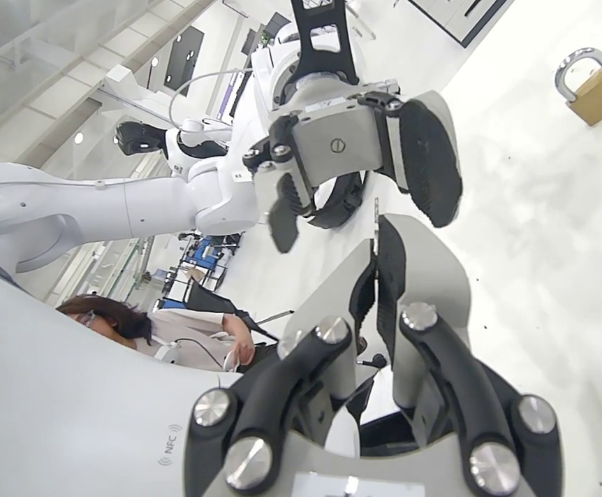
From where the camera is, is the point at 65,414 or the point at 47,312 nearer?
the point at 65,414

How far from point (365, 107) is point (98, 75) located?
5.068 metres

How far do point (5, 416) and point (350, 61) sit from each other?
0.426 meters

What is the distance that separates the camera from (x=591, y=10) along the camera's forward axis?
25.8cm

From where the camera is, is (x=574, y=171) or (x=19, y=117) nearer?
(x=574, y=171)

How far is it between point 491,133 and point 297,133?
27.8cm

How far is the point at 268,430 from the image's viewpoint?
6.6 centimetres

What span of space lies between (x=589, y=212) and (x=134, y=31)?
228.95 inches

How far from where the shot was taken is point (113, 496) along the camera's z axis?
13.26 inches

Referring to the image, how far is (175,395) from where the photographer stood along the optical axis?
1.364 feet

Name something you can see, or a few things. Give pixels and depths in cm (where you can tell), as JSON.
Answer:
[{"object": "thin metal key", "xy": [376, 212]}, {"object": "brass padlock", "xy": [598, 90], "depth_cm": 20.7}]

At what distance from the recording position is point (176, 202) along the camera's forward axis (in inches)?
20.72

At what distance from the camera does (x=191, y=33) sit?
16.790 ft

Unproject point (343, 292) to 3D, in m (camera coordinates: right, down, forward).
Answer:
(0.014, 0.013, 0.103)

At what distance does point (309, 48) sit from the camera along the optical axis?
0.215 m

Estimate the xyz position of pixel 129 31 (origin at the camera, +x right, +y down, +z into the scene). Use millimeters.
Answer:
(-2294, -2896, 4590)

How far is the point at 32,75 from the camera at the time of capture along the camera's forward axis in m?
3.827

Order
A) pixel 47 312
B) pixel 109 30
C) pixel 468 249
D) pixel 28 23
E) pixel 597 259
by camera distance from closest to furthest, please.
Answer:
1. pixel 597 259
2. pixel 468 249
3. pixel 47 312
4. pixel 28 23
5. pixel 109 30
